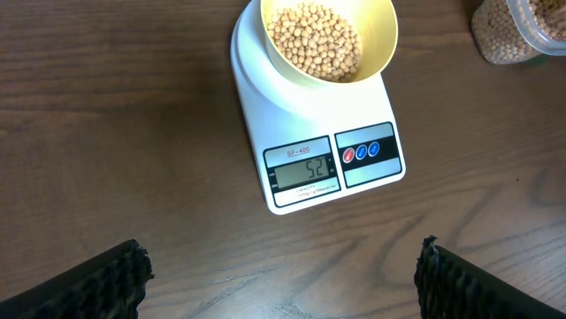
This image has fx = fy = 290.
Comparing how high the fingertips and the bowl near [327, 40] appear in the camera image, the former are lower.
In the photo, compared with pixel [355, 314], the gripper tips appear higher.
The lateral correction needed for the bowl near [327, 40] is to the right.
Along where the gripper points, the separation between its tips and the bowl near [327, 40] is 225 millimeters.
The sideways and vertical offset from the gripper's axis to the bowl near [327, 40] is 41 millimeters to the right and 54 millimeters up.
